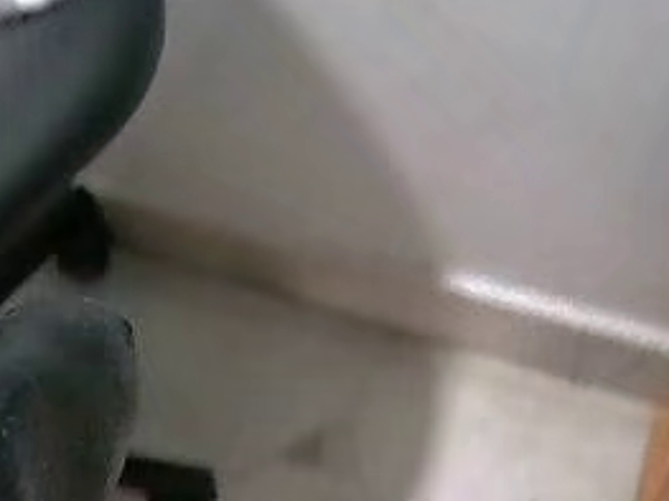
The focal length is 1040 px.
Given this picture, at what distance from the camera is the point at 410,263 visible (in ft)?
3.085

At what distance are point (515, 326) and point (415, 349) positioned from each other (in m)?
0.102

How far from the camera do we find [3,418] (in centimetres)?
7.2

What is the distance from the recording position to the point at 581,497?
2.889 ft

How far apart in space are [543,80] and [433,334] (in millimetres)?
304

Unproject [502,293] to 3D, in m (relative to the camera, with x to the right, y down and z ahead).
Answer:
(0.149, 0.039, 0.920)

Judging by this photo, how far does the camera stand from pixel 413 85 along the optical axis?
0.812m

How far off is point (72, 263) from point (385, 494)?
0.391 metres

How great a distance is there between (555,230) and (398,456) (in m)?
0.243

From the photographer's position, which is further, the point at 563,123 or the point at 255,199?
the point at 255,199

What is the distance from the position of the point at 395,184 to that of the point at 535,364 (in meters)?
0.222

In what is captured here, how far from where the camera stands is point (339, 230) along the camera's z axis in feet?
3.102

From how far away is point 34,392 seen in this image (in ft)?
0.252

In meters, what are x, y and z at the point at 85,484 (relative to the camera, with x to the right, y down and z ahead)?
(-0.021, 0.020, 0.089)

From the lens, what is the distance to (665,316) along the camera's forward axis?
2.867 feet

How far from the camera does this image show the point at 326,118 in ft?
2.830

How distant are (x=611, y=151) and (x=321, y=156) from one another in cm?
24.6

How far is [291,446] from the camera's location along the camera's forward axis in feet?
3.029

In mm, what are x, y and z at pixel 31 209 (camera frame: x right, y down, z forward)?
(-160, -21, 563)
